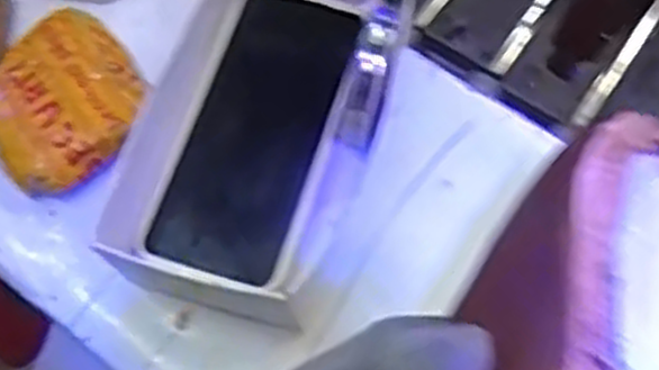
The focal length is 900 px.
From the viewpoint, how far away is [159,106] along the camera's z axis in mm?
440

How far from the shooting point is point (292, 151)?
0.47 m

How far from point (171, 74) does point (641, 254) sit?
0.852 feet

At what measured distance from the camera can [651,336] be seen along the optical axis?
254 millimetres

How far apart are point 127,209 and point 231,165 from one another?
58mm

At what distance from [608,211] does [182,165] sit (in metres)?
0.25

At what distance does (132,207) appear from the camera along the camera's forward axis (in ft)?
1.45

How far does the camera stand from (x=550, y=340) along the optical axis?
24.4 cm

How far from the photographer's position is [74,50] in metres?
0.50

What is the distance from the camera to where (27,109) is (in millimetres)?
487

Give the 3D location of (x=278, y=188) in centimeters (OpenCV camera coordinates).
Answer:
(-2.6, 0.2, 46.2)

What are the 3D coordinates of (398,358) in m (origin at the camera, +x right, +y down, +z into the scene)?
(0.019, 0.048, 0.251)

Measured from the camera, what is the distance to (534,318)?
0.826 feet

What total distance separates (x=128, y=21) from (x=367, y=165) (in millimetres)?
176

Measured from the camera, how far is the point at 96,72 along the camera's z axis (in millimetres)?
495

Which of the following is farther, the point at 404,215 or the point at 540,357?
the point at 404,215

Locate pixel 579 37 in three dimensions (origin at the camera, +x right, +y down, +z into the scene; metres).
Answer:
(0.157, -0.093, 0.558)

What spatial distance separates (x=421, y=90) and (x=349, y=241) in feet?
0.31

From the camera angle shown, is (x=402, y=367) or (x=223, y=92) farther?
(x=223, y=92)

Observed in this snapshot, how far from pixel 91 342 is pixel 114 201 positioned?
79mm

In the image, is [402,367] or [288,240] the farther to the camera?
[288,240]
